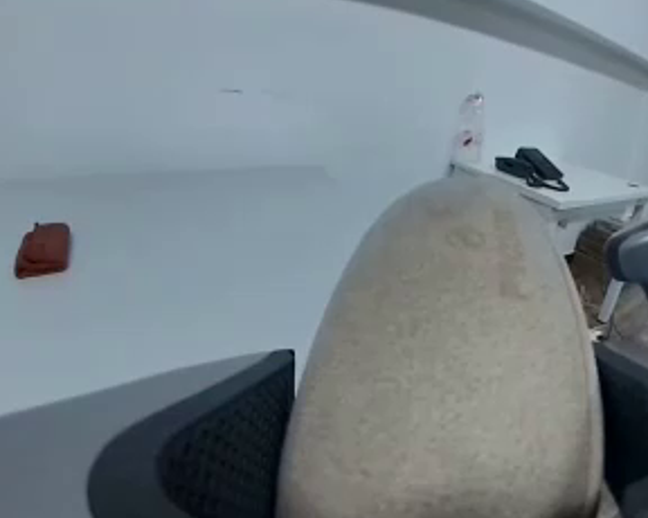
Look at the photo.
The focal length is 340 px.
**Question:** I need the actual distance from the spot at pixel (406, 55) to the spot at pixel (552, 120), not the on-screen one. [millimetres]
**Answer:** 901

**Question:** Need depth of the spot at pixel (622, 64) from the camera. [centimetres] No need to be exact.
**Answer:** 125

